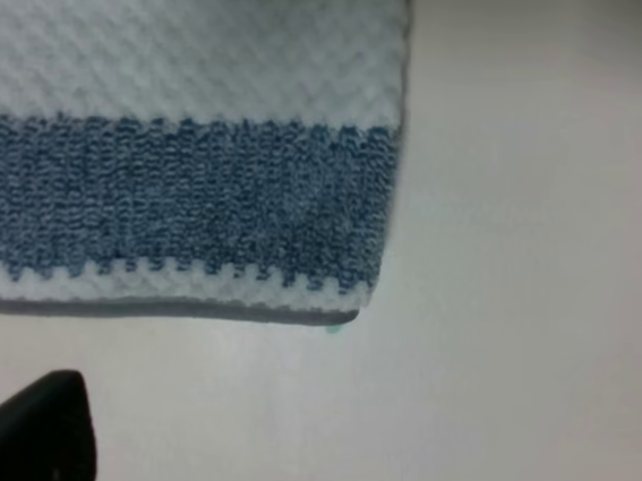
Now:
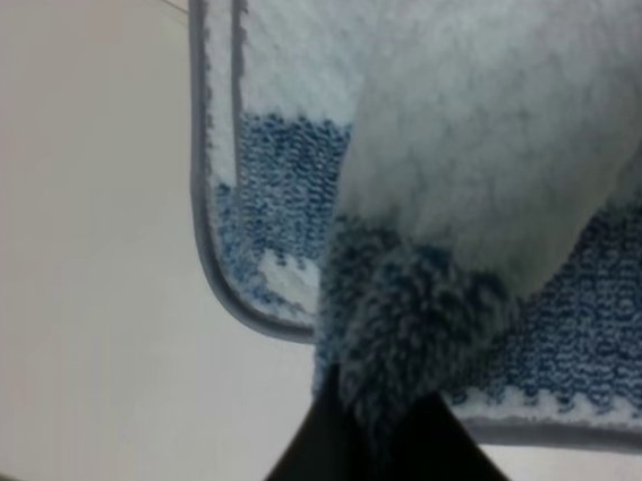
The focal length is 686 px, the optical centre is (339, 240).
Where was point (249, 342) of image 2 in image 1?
out of view
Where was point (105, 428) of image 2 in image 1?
out of view
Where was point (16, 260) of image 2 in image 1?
out of view
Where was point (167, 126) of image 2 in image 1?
out of view
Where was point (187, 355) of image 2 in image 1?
out of view
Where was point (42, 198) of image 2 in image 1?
out of view
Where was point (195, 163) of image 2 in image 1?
out of view
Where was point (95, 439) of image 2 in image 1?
out of view
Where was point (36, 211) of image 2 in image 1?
out of view
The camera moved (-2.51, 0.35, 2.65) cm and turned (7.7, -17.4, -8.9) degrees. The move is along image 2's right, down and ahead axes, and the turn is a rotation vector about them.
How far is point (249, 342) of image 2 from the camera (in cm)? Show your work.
Match in image 1: out of view, so can't triangulate
Estimated depth ≈ 24.4 cm
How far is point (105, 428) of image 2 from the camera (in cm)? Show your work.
Match in image 1: out of view, so can't triangulate
Estimated depth ≈ 27.6 cm
